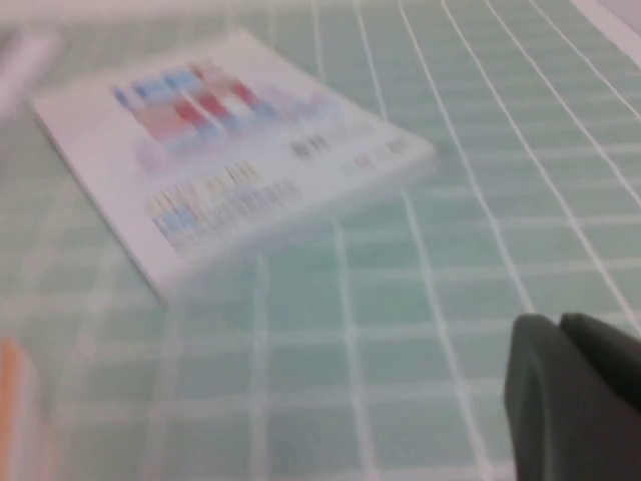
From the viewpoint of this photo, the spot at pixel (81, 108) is 52.0 cm away.
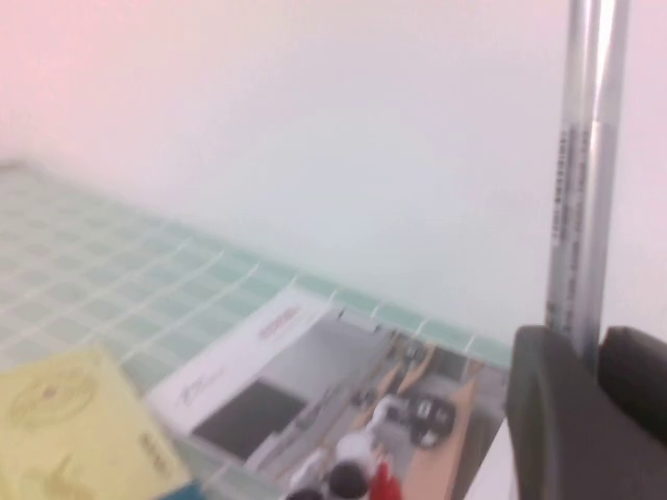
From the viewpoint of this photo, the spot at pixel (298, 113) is 61.4 cm away.
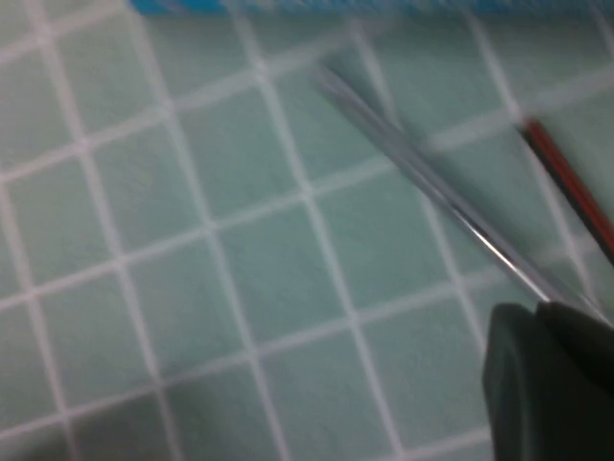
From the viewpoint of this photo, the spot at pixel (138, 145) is 23.5 cm away.
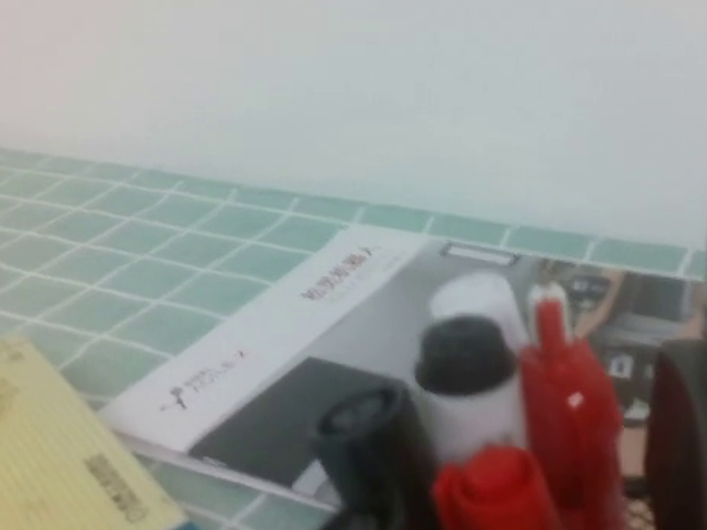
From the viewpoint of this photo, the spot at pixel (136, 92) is 66.9 cm away.
